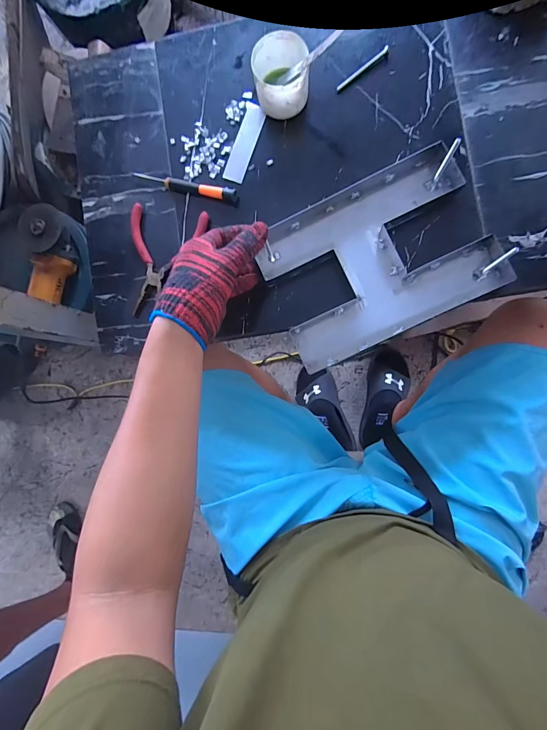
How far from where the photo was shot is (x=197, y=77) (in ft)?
1.512

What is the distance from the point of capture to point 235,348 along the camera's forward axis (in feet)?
3.449

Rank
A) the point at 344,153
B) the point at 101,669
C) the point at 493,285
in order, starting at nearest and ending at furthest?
1. the point at 101,669
2. the point at 493,285
3. the point at 344,153

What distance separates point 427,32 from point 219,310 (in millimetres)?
437

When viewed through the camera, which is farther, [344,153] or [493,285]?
[344,153]

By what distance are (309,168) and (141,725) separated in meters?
0.530

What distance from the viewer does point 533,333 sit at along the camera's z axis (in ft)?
1.532

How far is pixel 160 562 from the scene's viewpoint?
0.955 ft

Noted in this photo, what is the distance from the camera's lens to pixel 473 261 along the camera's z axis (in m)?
0.413

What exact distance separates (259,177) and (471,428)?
432mm

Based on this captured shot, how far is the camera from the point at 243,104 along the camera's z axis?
453mm

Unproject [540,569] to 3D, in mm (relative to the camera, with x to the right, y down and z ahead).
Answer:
(702, 537, 921)

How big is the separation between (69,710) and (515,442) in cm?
50.0

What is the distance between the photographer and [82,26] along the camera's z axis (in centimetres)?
83.5

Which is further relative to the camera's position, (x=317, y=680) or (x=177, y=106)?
(x=177, y=106)

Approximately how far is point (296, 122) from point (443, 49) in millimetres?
195

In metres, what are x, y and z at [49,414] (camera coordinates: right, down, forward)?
(-0.701, 0.153, 1.095)

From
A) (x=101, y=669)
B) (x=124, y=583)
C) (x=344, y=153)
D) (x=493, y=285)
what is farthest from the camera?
(x=344, y=153)

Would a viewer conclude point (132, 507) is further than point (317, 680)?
Yes

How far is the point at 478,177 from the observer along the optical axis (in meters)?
0.419

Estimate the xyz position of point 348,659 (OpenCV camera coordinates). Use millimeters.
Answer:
(53, 210, 249)

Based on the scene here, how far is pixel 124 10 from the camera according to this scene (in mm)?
826

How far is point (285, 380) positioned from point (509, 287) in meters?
0.674
